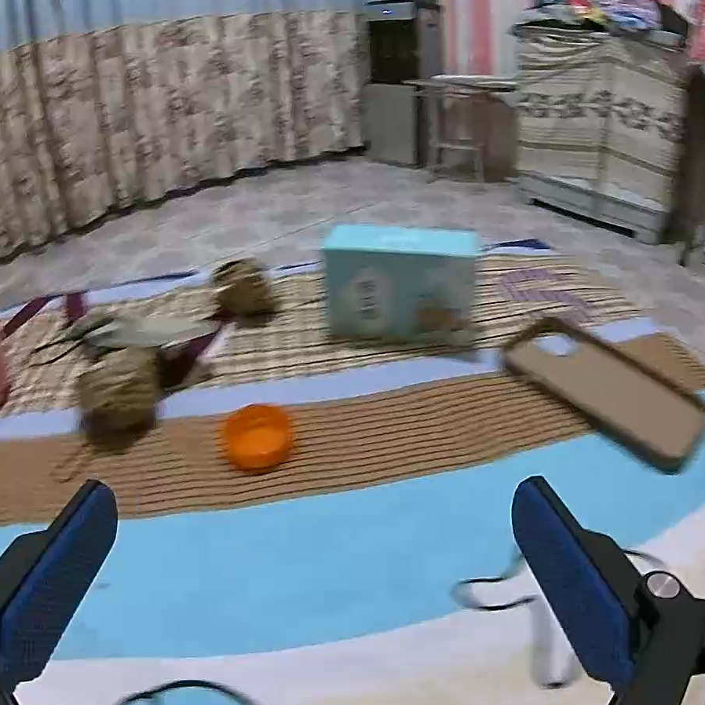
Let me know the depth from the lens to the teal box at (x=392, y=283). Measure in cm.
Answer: The teal box at (x=392, y=283) sits about 32.1 cm away.
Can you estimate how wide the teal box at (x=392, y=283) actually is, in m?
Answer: I'd estimate 0.102 m.
